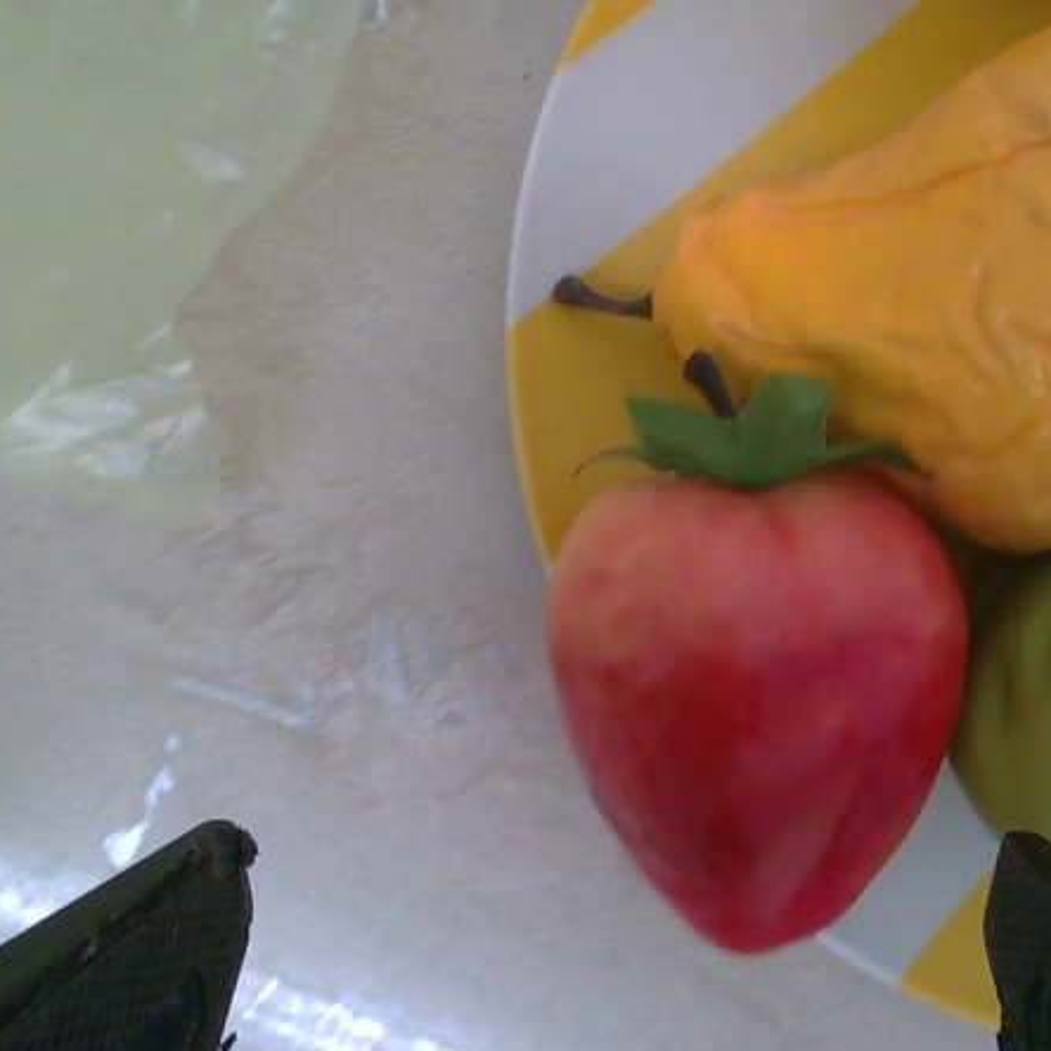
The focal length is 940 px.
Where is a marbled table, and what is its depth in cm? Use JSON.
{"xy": [334, 616], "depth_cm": 16.7}
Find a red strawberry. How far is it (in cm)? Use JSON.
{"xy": [761, 687], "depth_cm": 11.4}
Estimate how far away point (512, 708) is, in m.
0.166
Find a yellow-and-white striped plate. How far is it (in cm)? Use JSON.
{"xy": [642, 143], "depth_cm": 16.2}
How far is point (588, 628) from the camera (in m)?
0.123
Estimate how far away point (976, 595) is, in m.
0.144
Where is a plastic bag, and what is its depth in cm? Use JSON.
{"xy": [74, 190], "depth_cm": 16.6}
